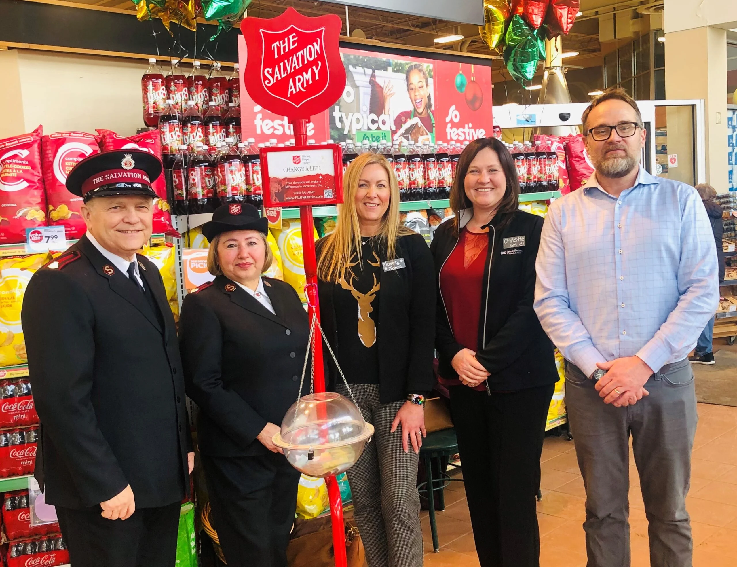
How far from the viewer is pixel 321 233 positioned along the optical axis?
11.4ft

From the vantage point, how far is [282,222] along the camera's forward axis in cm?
323

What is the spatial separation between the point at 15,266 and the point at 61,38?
1.56 metres

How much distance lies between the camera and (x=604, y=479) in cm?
230

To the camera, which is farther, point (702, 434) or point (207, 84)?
point (702, 434)

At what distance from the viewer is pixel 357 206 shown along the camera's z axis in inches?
93.9

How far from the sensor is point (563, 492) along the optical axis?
387 cm

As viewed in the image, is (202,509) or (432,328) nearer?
(432,328)

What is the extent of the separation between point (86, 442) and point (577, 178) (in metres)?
3.60

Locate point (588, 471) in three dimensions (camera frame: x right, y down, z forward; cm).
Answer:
(76, 65, 233)

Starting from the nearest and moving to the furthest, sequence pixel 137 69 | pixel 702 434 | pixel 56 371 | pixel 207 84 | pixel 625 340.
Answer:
pixel 56 371, pixel 625 340, pixel 207 84, pixel 137 69, pixel 702 434

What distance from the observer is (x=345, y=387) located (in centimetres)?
240

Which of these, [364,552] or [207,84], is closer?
[364,552]

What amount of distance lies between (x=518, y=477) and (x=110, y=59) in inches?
124

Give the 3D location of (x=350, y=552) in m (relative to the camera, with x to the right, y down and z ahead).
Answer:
(-0.07, 1.08, 2.73)

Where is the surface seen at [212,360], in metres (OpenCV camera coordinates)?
(-0.51, 0.25, 2.21)

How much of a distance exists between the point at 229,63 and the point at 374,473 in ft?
8.55

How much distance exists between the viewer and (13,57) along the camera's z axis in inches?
140

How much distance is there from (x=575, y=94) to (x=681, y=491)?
1709 cm

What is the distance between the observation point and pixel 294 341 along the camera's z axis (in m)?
2.30

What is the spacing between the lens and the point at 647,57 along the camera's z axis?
14.1m

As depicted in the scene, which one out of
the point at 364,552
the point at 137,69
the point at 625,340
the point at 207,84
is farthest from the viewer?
the point at 137,69

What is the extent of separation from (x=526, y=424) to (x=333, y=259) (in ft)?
2.91
